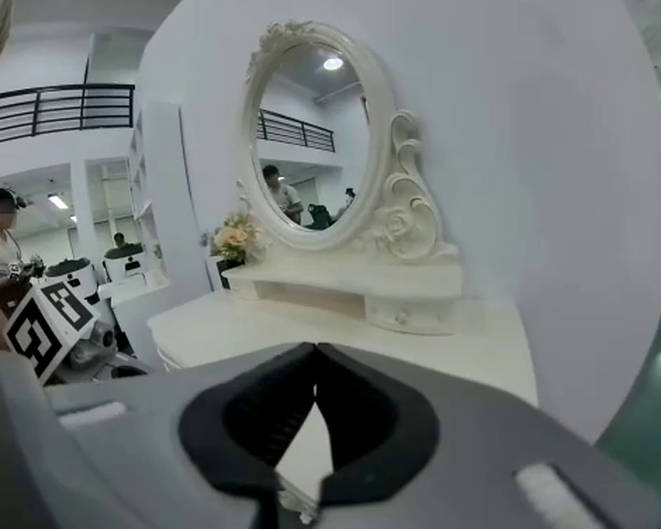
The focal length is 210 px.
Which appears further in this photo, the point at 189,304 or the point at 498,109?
the point at 189,304

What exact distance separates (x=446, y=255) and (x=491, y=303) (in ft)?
0.520

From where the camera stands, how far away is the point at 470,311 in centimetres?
42.7

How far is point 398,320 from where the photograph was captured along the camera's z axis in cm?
40.1

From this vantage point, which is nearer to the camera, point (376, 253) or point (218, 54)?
point (376, 253)

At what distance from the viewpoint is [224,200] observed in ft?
3.176

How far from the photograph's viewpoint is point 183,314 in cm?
67.8

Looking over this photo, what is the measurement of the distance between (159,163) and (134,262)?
1634mm

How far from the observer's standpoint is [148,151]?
0.958 meters

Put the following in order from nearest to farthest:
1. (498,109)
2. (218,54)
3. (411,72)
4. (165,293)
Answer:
1. (498,109)
2. (411,72)
3. (218,54)
4. (165,293)

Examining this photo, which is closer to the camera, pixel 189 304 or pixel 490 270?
pixel 490 270

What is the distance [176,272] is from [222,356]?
1097 mm

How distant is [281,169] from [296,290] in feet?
1.422

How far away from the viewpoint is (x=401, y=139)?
1.367 feet

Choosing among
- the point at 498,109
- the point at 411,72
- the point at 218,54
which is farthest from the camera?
the point at 218,54

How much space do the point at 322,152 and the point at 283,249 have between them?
1.145 ft

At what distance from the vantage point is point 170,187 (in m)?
1.113

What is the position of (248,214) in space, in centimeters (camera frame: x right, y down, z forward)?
(-32.3, -19.2, 78.1)

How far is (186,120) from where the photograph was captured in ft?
3.428

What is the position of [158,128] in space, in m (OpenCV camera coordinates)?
(-1.143, -0.869, 0.974)

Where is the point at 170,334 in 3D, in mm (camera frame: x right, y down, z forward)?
(-474, 225, 541)

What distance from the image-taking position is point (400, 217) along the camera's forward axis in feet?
1.518

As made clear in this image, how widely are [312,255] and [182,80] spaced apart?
1673 mm
